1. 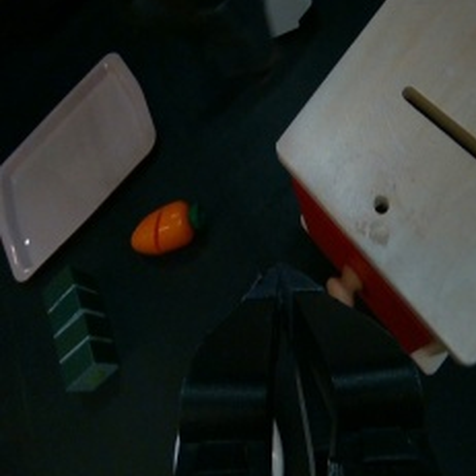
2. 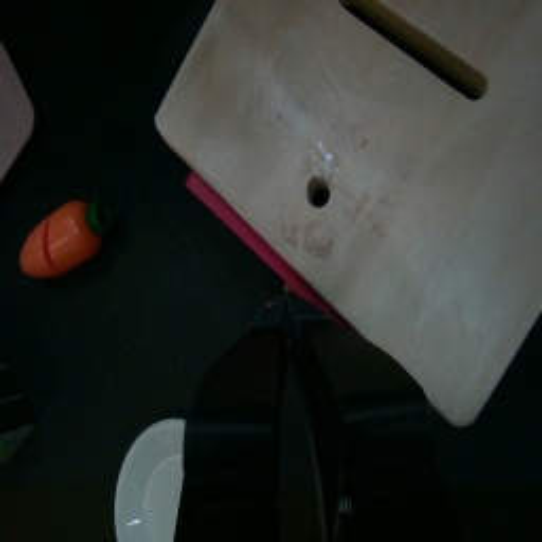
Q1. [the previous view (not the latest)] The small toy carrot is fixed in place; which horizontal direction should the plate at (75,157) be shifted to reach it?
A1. Right.

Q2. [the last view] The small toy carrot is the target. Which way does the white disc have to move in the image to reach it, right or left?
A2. Left.

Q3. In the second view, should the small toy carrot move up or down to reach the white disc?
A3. Down.

